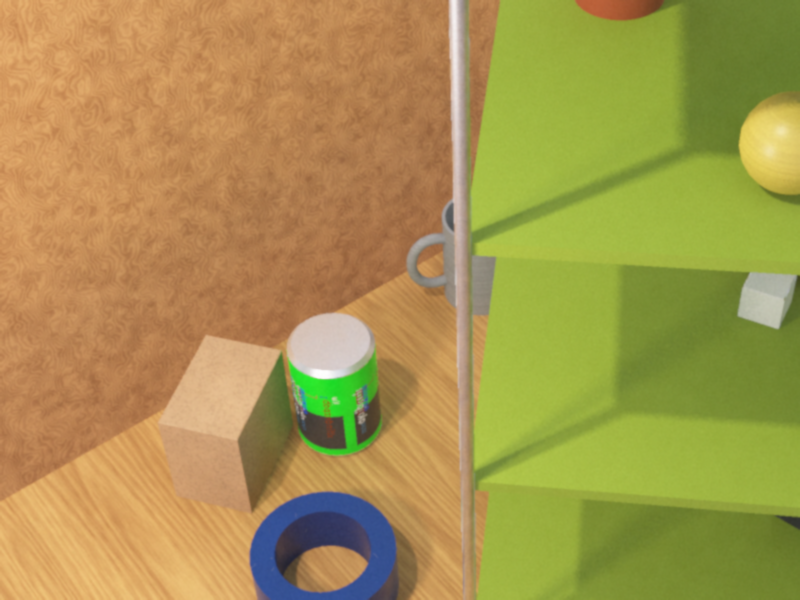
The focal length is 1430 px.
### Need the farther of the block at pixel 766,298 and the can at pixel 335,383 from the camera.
The can.

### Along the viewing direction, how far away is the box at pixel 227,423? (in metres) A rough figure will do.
1.15 m.

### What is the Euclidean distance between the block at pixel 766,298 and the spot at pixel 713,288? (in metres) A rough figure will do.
0.05 m.

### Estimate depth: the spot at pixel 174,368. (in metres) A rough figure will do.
1.53 m.

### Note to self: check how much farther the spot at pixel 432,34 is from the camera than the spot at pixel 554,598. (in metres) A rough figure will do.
0.36 m.

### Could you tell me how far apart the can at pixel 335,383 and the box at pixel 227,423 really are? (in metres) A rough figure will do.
0.09 m.

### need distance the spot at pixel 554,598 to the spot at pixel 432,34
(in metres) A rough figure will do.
0.63 m.

